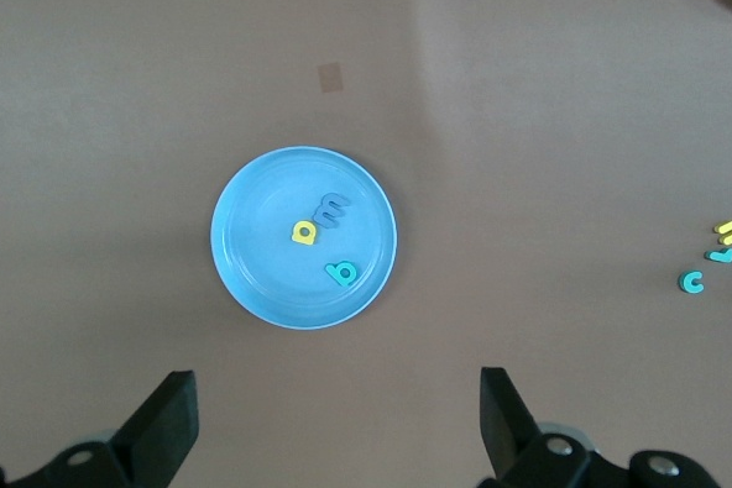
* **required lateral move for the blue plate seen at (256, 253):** Left
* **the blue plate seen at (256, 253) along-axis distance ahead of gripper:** 36.5 cm
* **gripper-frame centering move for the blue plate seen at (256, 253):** Left 11.7 cm, down 3.3 cm
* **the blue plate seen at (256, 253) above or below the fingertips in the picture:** Above
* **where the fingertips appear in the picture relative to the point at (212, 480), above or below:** Above
